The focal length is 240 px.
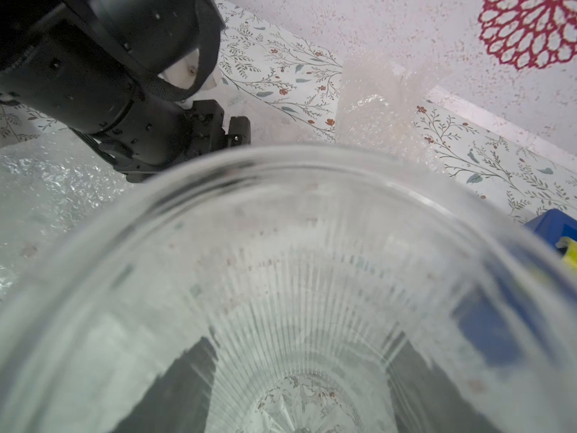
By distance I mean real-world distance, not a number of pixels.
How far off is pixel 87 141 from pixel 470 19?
54.2 centimetres

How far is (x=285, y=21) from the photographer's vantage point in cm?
56.6

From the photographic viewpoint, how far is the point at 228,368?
105 millimetres

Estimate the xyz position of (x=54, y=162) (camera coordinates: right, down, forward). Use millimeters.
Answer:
(-315, -68, 343)

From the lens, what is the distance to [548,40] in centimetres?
33.2

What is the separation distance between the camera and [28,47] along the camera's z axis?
4.76 inches

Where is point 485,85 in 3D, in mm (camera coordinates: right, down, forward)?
(355, -220, 411)

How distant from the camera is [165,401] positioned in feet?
0.30

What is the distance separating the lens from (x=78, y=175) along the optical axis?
1.100ft

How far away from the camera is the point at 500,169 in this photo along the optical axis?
369mm

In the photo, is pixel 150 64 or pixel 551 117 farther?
pixel 551 117

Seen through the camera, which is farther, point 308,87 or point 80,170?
point 308,87

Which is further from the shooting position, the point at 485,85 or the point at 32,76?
the point at 485,85

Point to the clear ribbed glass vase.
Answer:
(295, 244)

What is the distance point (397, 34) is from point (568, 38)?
0.25 metres

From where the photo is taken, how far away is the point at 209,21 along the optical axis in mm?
136

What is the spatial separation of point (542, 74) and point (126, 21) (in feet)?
1.81

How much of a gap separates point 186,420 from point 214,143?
0.633 feet
